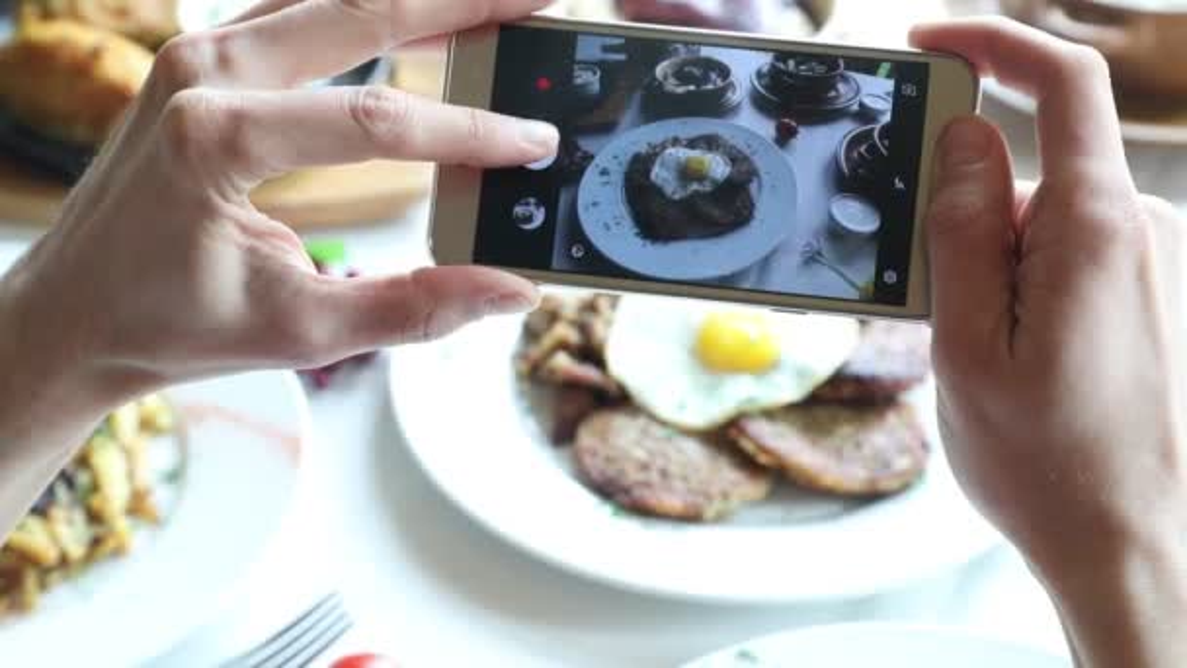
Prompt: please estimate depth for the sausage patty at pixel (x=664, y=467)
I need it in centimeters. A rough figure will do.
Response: 79 centimeters

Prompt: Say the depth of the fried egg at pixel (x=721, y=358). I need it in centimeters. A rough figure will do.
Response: 84 centimeters

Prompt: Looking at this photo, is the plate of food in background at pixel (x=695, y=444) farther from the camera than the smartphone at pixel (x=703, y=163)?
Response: yes

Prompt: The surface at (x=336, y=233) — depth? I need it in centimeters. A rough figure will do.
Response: 91 centimeters

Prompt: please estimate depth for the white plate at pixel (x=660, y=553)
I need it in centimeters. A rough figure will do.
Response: 75 centimeters

